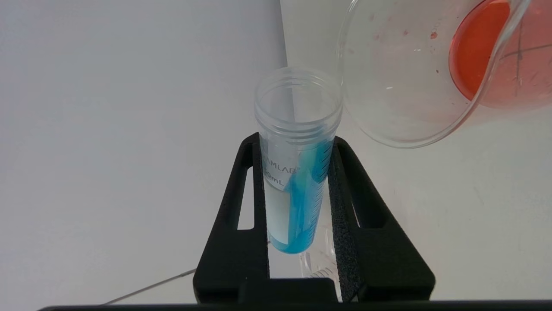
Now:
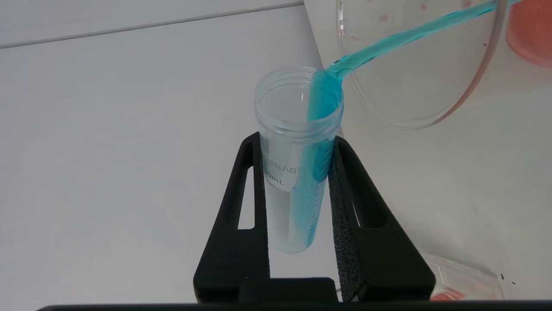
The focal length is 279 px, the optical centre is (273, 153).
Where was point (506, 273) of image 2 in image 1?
hidden
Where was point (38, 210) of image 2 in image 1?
out of view
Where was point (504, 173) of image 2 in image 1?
[420, 167]
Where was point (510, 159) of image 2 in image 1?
[426, 158]
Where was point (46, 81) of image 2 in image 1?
out of view
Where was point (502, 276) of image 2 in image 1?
hidden
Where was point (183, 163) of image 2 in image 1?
[128, 113]
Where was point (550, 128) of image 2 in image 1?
[458, 142]
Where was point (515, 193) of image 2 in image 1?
[423, 183]
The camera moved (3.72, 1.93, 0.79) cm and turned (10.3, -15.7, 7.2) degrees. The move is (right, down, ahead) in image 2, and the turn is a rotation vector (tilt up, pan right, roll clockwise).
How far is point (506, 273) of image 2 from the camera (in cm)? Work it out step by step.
Match in image 1: hidden, so can't triangulate
Estimated depth ~ 21.6 cm
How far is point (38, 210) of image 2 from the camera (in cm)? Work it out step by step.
Match in image 1: out of view, so can't triangulate
Estimated depth ~ 33.4 cm
